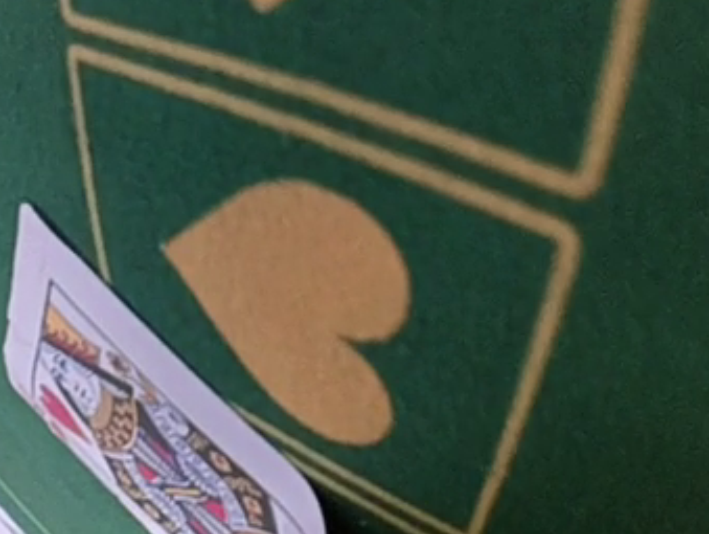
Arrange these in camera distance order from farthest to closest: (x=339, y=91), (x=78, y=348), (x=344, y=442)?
1. (x=78, y=348)
2. (x=344, y=442)
3. (x=339, y=91)

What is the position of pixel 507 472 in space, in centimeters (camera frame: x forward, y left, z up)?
(6.5, -1.5, -2.0)

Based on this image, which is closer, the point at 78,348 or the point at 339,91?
the point at 339,91

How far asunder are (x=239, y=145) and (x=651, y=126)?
0.118 feet

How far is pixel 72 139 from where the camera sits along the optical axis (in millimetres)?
77

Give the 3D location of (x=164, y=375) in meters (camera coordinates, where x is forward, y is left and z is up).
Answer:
(0.092, 0.025, -0.015)

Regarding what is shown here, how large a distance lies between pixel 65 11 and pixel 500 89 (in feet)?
0.15

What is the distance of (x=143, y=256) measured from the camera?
0.08 meters

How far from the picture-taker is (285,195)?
6.2cm

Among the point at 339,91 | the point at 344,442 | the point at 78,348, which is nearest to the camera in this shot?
the point at 339,91

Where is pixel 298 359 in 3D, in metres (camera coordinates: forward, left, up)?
(0.074, 0.006, -0.010)

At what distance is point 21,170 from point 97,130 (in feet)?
0.07

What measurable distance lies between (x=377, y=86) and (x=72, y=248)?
5.6cm

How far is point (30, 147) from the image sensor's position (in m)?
0.08

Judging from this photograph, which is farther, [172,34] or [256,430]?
[256,430]

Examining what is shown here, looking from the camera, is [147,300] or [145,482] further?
[145,482]

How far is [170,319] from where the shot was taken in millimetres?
84

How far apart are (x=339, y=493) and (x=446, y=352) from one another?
3.1cm

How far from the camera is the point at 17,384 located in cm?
13.3

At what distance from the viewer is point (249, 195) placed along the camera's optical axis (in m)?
0.07

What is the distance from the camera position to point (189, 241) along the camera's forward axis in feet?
0.24

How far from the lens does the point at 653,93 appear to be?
4.0 centimetres
